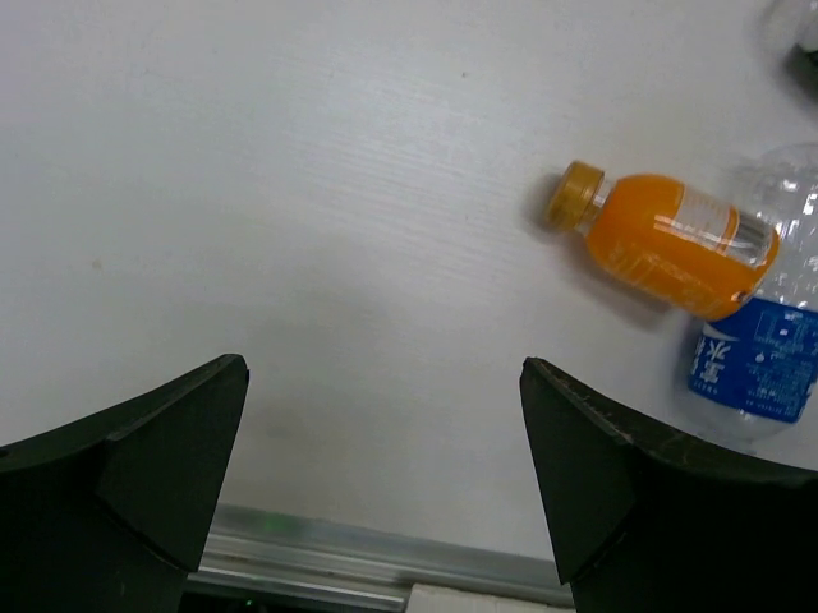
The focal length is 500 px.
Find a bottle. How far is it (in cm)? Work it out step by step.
Position in the image: (678, 243)
Edge pixels: (557, 188), (758, 281)
Size in pixels = sqrt((758 - 557)**2 + (281 - 188)**2) = 221 px
Real size ~ 11.7 cm
Distance from the camera = focal length * real size / size in pixels = 500 * 11.7 / 221 = 26.5 cm
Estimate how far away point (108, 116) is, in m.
0.28
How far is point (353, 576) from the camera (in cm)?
33.2
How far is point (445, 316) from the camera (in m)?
0.32
